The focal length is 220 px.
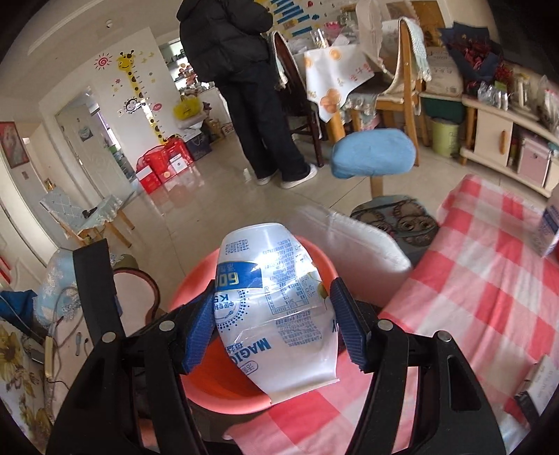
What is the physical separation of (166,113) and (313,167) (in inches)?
96.09

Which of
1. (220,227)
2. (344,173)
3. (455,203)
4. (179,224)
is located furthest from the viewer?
(179,224)

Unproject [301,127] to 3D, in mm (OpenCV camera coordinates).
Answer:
(194, -775, 1506)

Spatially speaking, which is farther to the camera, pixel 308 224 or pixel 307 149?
pixel 307 149

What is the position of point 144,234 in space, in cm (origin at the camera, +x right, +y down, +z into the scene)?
(-118.7, 5.1, 167.4)

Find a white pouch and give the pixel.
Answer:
(276, 308)

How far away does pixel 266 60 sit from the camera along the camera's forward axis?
87.3 centimetres

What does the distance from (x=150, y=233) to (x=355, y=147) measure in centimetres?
173.3

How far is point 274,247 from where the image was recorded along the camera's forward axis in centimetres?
11.3

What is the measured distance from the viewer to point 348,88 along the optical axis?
975 millimetres

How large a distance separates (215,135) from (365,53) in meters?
2.66

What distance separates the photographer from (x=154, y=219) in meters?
1.82

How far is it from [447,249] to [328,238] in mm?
191

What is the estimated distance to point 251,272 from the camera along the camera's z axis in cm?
10.5

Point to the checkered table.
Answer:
(489, 280)

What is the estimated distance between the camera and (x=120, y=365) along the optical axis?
0.05m

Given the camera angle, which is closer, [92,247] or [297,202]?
[92,247]

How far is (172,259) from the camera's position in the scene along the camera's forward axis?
125.8 cm

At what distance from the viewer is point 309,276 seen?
0.11m
